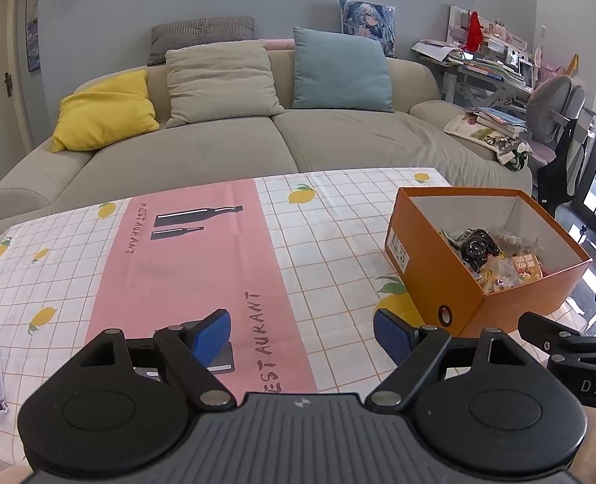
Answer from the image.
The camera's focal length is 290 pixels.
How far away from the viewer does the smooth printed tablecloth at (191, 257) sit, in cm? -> 43.8
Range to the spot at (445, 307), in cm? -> 30.0
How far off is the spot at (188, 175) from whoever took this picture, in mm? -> 662
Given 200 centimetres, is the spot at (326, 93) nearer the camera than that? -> yes
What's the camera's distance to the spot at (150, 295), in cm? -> 37.3
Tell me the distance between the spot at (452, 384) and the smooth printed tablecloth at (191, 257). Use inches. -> 17.0
